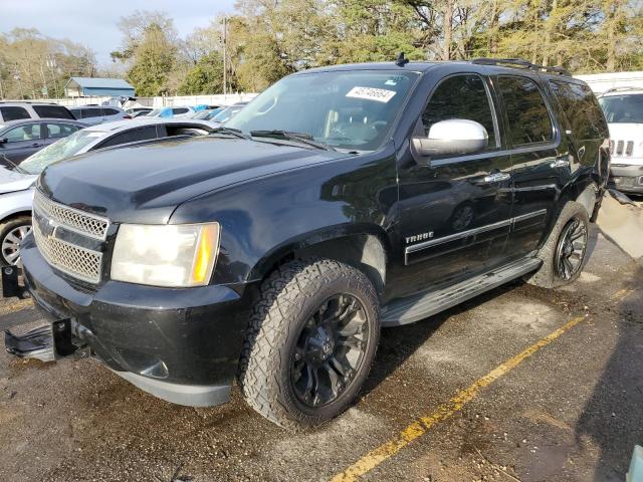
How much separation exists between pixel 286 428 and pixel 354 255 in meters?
0.99

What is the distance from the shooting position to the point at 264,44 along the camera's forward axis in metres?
44.9

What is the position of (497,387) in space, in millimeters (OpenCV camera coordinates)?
(1090, 903, 3207)

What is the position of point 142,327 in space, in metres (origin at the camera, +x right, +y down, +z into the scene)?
(-0.74, 0.36, 2.15)

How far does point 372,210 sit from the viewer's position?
9.06 feet

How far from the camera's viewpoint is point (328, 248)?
282cm

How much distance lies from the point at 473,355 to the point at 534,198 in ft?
4.57

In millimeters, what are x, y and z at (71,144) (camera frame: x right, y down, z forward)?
(-2983, -1158, 6199)

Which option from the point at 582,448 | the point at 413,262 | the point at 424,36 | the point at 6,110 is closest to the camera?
the point at 582,448

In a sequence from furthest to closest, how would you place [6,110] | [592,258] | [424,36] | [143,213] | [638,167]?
[424,36] > [6,110] > [638,167] > [592,258] > [143,213]

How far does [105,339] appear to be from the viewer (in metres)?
2.25

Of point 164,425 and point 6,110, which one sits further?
point 6,110

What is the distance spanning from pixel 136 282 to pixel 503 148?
273cm

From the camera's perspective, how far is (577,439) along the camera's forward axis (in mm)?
2713

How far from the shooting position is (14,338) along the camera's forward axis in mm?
2658

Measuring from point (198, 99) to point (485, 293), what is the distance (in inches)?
1554

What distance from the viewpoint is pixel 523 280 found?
16.6ft

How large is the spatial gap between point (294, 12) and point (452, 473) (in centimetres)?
4385

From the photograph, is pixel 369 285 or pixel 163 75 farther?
pixel 163 75

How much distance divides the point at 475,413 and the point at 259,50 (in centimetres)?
4635

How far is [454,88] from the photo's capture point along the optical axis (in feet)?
11.4

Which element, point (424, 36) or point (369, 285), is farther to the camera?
point (424, 36)

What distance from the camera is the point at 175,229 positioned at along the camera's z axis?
2176mm
